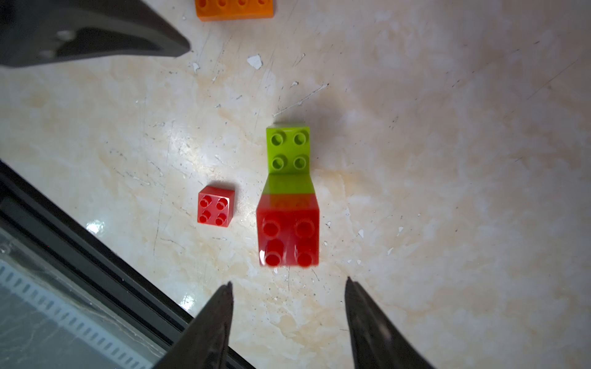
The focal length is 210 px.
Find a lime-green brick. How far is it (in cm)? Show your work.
Position in the image: (288, 140)
Edge pixels: (267, 149), (309, 148)
Size in pixels = sqrt((309 - 267)**2 + (149 - 148)**2) = 42 px
Actual size ~ 3.1 cm
Distance = focal length * actual size / size in pixels = 210 * 3.1 / 42 = 15.5 cm
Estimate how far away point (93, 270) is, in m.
0.25
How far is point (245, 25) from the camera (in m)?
0.18
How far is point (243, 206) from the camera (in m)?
0.23
